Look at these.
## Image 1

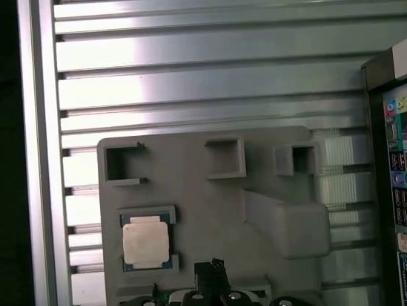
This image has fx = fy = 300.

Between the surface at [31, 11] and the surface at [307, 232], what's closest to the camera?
the surface at [307, 232]
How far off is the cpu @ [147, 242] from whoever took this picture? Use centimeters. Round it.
27 centimeters
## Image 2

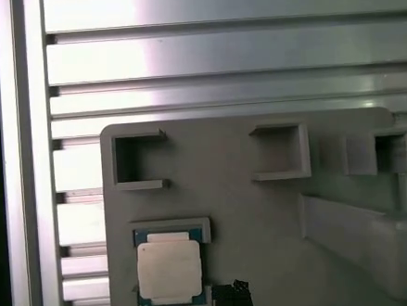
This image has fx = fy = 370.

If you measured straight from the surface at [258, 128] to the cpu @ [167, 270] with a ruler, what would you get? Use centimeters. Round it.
11 centimeters
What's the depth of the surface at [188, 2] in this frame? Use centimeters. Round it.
28 centimeters
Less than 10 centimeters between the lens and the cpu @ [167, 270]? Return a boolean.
false
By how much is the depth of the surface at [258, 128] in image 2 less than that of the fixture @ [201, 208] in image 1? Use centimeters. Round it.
6 centimeters
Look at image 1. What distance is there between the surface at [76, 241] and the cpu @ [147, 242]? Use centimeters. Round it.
8 centimeters
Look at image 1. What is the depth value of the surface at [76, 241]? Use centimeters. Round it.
29 centimeters
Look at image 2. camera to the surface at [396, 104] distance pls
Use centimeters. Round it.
28 centimeters
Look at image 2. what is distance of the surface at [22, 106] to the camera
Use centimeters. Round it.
28 centimeters
